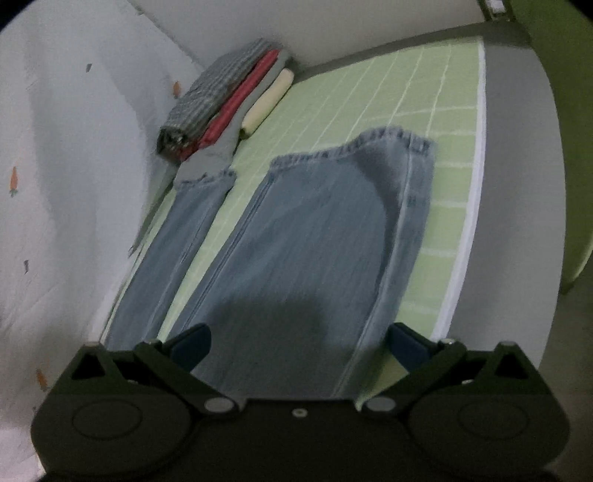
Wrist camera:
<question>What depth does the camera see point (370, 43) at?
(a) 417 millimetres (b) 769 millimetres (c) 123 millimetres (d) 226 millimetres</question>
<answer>(a) 417 millimetres</answer>
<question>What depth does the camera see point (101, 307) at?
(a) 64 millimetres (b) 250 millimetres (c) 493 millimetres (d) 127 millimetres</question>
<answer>(c) 493 millimetres</answer>
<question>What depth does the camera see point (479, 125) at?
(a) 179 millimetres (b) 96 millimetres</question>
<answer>(a) 179 millimetres</answer>
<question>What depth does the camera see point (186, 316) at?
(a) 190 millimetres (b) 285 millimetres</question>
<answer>(b) 285 millimetres</answer>
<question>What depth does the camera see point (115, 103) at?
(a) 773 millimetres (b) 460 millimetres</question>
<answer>(b) 460 millimetres</answer>
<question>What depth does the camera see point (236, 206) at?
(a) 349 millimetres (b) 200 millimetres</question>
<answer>(a) 349 millimetres</answer>
